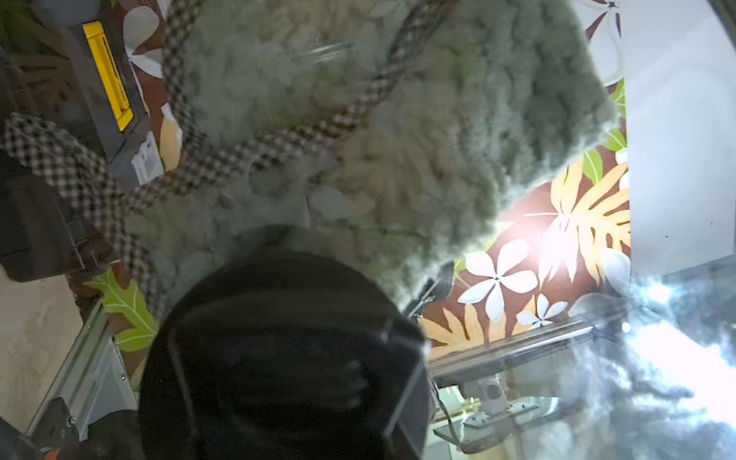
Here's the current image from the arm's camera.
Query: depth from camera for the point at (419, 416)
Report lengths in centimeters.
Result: About 8.7 cm.
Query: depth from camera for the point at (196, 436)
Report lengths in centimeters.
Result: About 7.9 cm.
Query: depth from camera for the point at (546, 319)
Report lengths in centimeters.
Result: About 86.3 cm.
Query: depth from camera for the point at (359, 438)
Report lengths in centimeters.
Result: About 8.1 cm.
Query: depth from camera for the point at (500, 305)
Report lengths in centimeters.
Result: About 88.0 cm.
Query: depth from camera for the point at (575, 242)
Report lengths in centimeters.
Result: About 88.6 cm.
